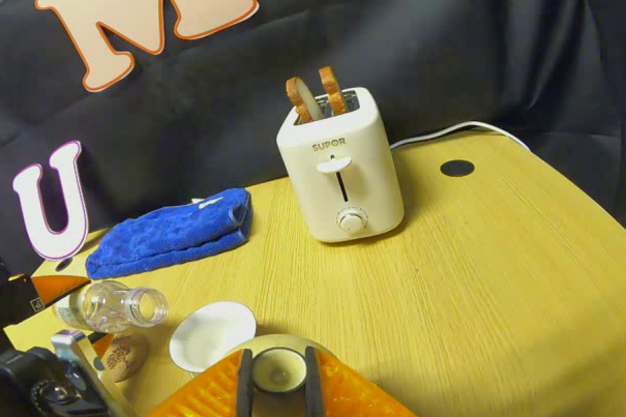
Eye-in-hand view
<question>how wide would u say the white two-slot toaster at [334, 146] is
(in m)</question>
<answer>0.121 metres</answer>
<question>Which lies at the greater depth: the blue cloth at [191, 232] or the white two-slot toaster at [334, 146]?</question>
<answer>the blue cloth</answer>
